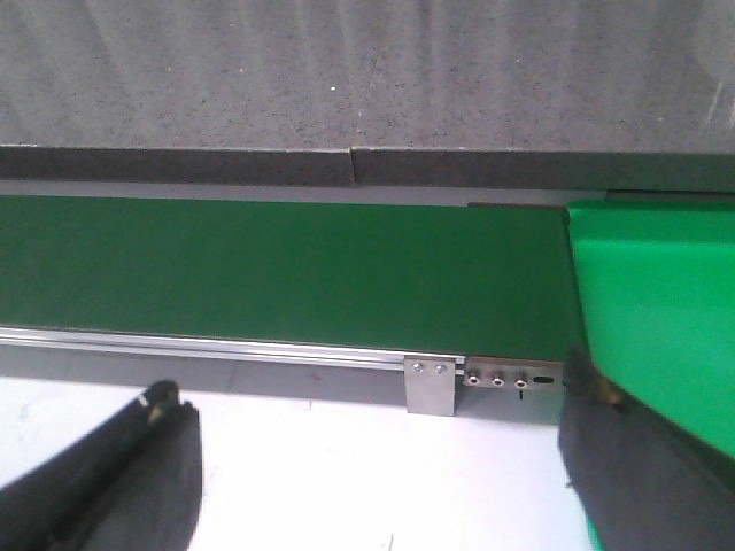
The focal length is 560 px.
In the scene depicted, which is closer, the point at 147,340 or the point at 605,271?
the point at 147,340

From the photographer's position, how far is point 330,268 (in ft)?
1.394

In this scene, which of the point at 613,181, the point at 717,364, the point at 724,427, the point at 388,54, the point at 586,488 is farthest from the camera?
the point at 388,54

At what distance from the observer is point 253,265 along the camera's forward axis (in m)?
0.433

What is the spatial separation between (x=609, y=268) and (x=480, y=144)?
156mm

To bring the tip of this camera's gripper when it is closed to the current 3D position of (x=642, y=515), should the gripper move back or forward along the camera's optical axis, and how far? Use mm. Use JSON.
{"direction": "back", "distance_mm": 31}

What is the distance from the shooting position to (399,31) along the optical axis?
66.6cm

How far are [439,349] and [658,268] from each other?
9.64 inches

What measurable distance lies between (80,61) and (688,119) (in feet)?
2.126

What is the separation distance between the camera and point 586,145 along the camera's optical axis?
467 millimetres

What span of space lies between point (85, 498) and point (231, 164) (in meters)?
0.467

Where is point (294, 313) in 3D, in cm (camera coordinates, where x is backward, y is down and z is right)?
(-39.6, 3.6, -4.9)

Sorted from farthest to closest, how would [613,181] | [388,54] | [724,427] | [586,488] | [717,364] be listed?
1. [388,54]
2. [613,181]
3. [717,364]
4. [724,427]
5. [586,488]

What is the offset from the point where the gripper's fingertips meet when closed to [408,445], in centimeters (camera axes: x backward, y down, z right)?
(-27.7, 9.6, 2.8)

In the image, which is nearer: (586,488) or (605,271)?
(586,488)

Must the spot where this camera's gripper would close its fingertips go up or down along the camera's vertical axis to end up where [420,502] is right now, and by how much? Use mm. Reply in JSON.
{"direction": "down", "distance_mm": 122}

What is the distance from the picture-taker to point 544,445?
0.385m

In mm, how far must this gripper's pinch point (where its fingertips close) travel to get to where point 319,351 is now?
264

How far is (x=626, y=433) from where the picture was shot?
0.292 feet

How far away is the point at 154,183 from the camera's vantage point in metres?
0.546

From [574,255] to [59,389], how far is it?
0.447 metres

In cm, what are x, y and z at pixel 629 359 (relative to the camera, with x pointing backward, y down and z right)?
(-42.7, 7.3, 19.9)

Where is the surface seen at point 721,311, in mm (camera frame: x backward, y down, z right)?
(-451, 39, 283)

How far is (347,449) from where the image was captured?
1.296 feet

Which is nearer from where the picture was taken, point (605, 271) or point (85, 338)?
point (85, 338)

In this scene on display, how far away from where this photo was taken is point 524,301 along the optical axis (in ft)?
1.273

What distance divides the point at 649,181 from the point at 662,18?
275mm
